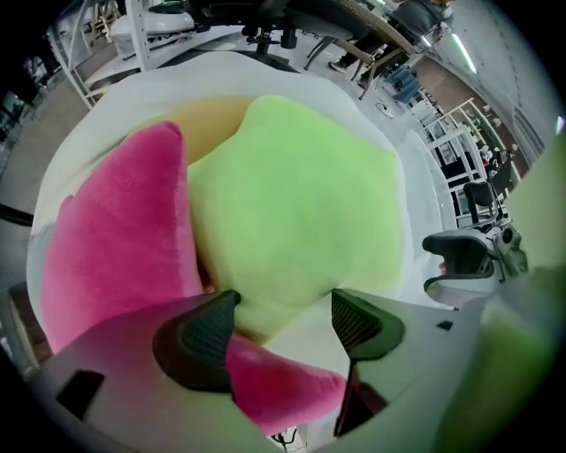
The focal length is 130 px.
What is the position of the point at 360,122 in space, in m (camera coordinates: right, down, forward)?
(0.164, -0.229, 0.227)

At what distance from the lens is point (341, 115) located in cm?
21.8

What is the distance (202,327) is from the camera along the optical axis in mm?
46

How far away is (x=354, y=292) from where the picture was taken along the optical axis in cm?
7.8

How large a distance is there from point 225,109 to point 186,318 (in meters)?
0.266

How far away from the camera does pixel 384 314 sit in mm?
43

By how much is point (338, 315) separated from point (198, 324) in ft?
0.270

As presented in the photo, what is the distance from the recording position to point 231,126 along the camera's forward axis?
0.166 meters

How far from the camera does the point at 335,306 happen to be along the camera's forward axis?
0.082m

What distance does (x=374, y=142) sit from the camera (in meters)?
0.222

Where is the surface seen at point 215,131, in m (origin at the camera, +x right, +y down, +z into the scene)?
(-0.105, -0.142, 0.161)

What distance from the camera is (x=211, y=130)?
0.160 m

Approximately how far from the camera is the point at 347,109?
0.735ft

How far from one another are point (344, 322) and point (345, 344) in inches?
0.55

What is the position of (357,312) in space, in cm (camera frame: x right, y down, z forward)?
(3.7, 4.4, 5.6)
